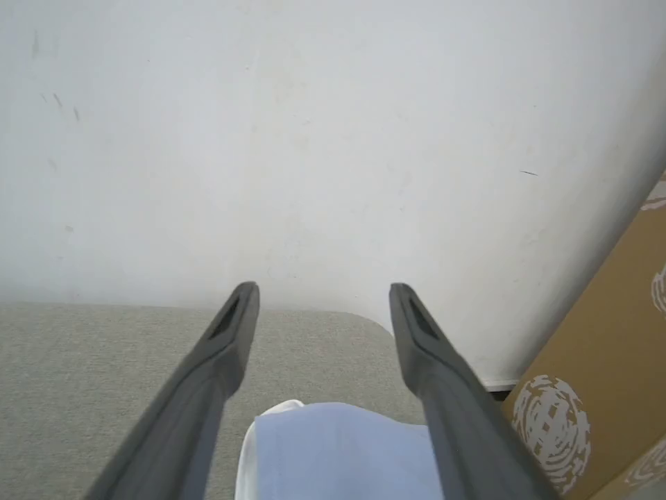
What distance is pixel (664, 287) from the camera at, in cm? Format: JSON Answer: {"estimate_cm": 54.3}
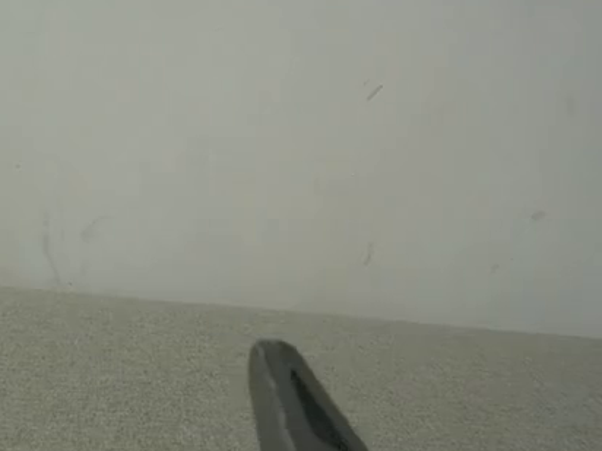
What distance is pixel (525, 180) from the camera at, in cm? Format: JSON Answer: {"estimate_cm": 60.6}
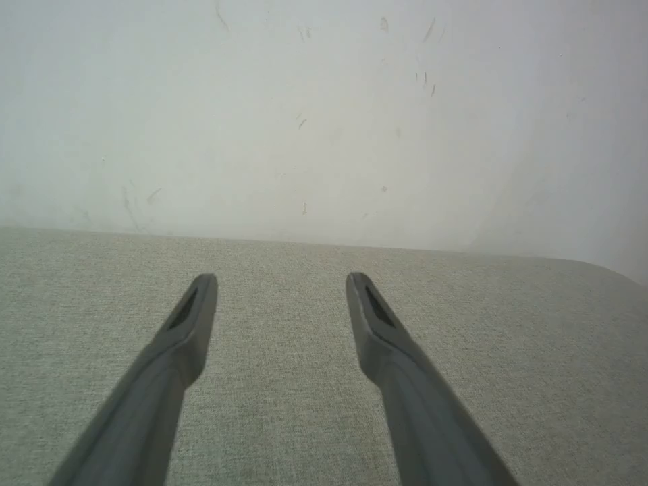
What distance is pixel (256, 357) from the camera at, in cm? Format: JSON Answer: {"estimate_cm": 21.8}
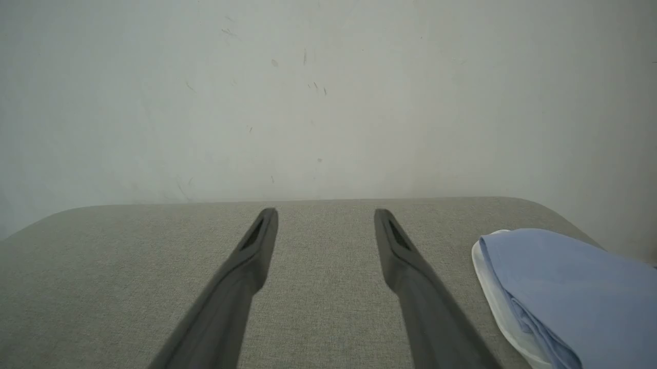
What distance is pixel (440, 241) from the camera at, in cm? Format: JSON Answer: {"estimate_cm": 34.5}
